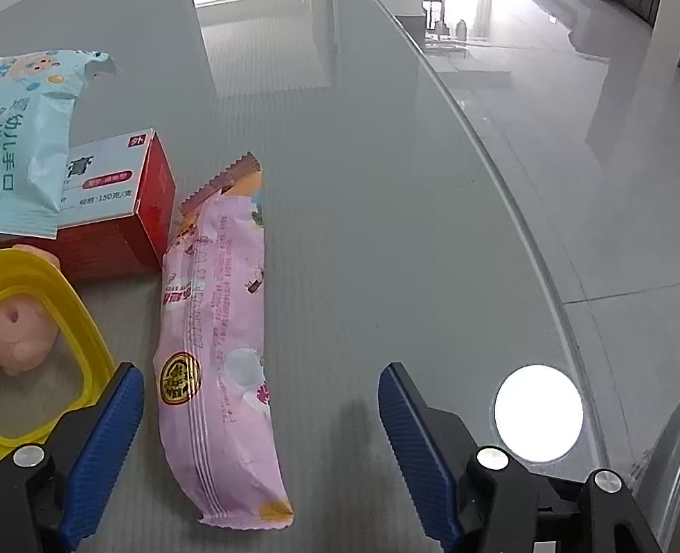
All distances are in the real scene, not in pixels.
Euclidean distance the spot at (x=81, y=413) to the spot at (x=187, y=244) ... 7.4 cm
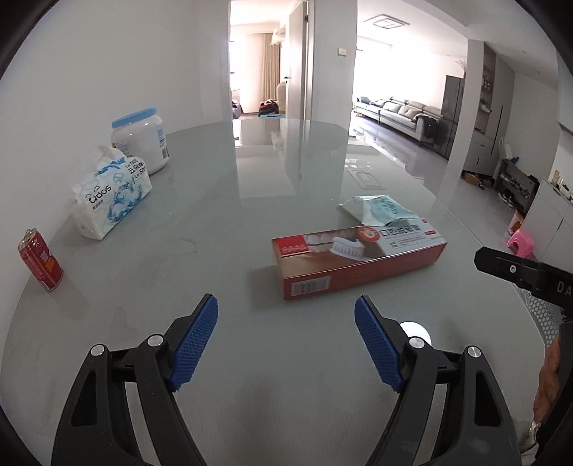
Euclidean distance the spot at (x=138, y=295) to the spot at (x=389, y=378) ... 24.6 cm
